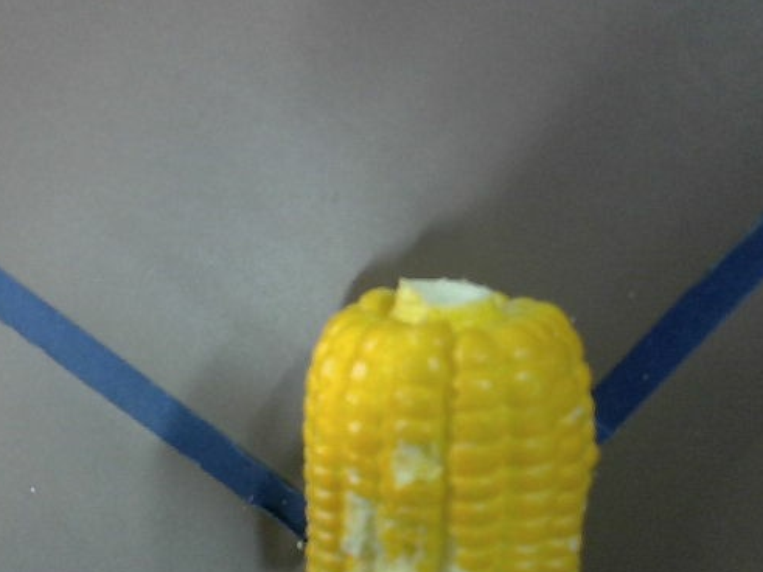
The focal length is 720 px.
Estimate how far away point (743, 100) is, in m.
0.137
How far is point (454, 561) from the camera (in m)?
0.115
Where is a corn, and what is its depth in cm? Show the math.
Pixel: (449, 451)
Edge pixels: (308, 511), (583, 511)
Apparent span = 583 - 308 = 275 px
Actual span ≈ 4.6 cm
Distance from the camera = focal length × actual span / apparent span = 720 × 4.6 / 275 = 12.0 cm
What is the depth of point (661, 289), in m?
0.148
